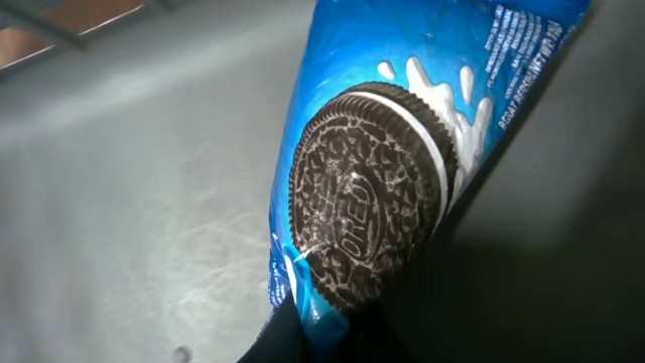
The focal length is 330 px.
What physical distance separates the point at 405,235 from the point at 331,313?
0.077 ft

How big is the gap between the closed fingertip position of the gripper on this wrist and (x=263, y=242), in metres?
0.028

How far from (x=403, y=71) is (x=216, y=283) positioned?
0.092 meters

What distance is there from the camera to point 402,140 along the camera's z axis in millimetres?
73

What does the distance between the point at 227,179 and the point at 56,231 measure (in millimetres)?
82

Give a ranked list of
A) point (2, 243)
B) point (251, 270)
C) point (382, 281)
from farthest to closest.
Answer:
point (2, 243), point (251, 270), point (382, 281)

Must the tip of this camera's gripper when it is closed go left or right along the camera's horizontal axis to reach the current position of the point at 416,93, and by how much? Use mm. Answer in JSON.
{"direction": "right", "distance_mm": 23}

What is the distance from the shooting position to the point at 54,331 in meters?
0.135

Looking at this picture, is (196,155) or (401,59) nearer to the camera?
(401,59)

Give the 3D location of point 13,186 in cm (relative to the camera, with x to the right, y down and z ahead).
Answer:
(-13.2, 0.2, 13.7)

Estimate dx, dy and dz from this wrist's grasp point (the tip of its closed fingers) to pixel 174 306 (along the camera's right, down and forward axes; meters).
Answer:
(-0.054, 0.012, 0.025)

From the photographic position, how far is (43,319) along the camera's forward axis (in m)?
0.136

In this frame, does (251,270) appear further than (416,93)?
Yes

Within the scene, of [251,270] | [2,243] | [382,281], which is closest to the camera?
[382,281]

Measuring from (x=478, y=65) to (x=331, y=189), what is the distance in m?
0.046

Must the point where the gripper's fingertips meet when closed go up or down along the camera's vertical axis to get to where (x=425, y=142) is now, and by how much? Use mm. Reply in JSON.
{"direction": "up", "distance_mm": 43}

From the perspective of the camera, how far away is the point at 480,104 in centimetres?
7.7

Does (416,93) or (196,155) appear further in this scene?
(196,155)

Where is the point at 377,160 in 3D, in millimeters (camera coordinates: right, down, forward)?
(12, -5, 73)

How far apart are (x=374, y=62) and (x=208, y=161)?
0.067m

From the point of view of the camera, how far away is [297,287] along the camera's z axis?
73 millimetres

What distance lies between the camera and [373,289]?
0.073 m

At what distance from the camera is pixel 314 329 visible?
0.228 feet

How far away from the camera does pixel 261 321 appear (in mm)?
112

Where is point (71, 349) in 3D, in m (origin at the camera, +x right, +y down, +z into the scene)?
(-0.104, 0.069, 0.133)

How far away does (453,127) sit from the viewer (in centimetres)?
7.6

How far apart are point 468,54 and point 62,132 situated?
0.150 m
